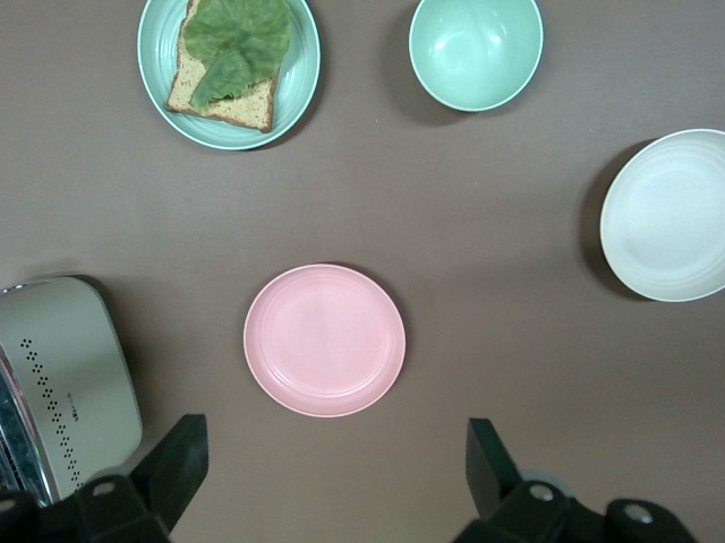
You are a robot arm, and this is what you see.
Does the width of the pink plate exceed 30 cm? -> no
